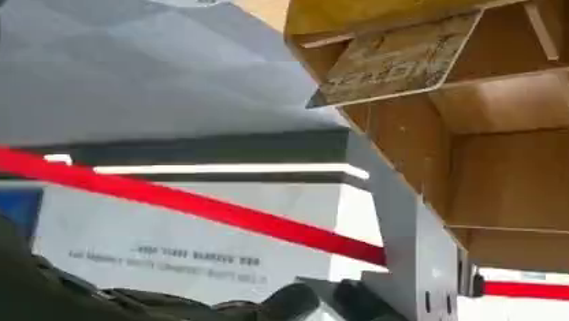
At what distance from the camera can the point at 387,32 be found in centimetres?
20.7

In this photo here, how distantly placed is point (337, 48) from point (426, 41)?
0.210ft

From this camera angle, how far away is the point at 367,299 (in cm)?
133.7

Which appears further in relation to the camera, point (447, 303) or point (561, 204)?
point (447, 303)

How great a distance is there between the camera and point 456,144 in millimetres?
315

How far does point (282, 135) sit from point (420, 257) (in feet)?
8.382

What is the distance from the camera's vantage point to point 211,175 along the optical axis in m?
4.196

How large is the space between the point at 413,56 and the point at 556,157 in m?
0.131

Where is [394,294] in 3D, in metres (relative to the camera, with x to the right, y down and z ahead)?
(0.253, 0.308, 1.322)

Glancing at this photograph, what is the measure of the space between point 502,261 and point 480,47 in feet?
0.452

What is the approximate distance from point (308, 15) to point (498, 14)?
0.072 m

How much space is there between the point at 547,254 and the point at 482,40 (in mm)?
131

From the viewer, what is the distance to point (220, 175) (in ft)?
13.598

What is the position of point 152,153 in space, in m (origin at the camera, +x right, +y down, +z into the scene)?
(-0.964, -0.043, 4.682)

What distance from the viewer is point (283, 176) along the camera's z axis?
3.717 m

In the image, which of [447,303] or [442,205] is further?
[447,303]

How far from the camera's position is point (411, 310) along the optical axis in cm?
127.9

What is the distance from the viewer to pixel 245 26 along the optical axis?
2.336m

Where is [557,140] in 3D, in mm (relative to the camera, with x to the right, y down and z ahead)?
(134, -11, 274)

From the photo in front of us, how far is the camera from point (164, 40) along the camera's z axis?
8.610ft
